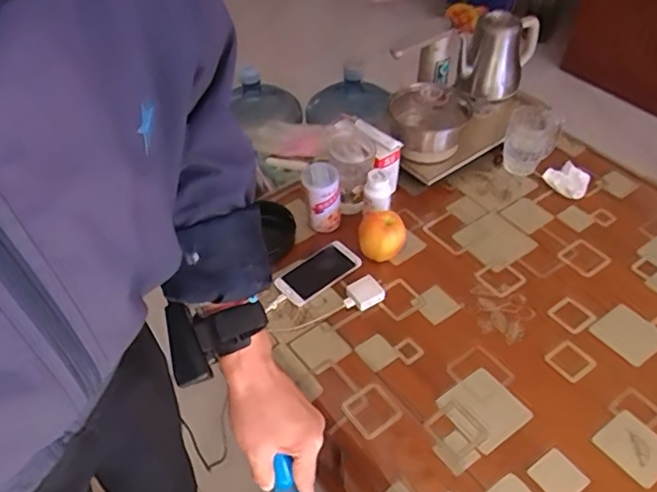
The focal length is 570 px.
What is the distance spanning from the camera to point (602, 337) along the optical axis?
903mm

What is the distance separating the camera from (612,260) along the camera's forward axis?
3.279ft

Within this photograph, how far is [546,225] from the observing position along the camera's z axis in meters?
1.045

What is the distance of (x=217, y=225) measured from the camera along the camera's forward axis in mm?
444

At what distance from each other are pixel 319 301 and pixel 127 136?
724mm

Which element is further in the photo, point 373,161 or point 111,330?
point 373,161

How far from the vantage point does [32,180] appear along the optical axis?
22.2 cm

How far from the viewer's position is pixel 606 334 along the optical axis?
0.903 metres

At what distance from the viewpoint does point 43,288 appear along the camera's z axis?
247 millimetres

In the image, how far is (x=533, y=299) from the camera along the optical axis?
93.8 centimetres

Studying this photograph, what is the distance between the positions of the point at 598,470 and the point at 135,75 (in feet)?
2.546

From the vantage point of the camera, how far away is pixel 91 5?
8.84 inches

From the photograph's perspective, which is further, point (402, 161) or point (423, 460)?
point (402, 161)

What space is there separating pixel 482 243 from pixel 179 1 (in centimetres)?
85.3

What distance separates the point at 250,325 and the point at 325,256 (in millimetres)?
593

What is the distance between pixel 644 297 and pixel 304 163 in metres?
0.777

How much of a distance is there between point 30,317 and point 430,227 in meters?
0.900

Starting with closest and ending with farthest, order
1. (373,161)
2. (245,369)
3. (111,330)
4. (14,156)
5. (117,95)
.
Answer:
(14,156), (117,95), (111,330), (245,369), (373,161)

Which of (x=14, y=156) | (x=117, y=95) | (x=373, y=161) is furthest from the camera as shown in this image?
(x=373, y=161)

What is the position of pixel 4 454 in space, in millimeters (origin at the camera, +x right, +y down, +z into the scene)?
(-153, 99, 261)

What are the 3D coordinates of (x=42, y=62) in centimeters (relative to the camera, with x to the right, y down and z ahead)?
(-10.5, -6.7, 20.4)

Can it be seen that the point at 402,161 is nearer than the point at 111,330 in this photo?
No

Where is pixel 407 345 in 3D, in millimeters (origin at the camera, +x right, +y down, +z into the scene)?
(124, 156, 908)
